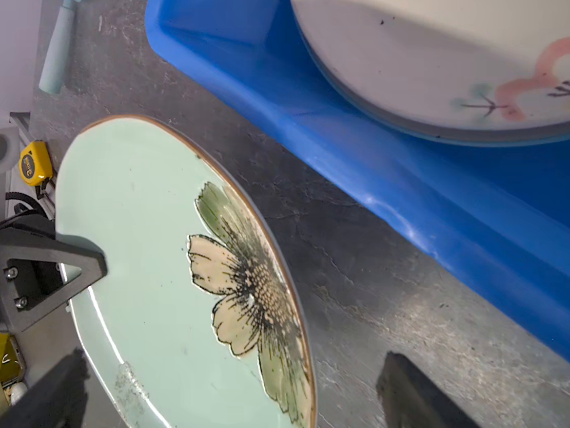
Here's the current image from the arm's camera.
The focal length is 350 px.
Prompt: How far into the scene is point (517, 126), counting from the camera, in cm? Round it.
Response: ~15 centimetres

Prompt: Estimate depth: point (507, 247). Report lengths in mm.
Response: ~127 millimetres

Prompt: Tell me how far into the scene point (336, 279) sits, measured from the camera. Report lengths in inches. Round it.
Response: ~10 inches

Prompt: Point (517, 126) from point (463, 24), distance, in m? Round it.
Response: ~0.05 metres

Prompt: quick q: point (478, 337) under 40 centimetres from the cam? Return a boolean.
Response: true

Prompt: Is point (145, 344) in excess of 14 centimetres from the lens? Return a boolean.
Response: true

